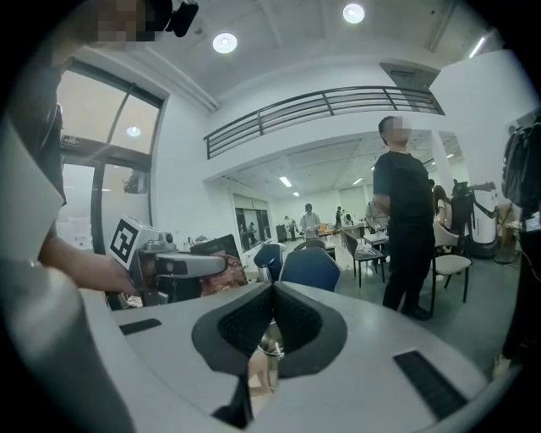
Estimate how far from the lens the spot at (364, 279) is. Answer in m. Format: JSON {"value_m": 1.66}
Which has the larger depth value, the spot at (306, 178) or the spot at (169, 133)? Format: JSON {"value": "spot at (306, 178)"}
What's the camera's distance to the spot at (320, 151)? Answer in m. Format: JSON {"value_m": 3.03}
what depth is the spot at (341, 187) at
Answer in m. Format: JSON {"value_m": 5.98}
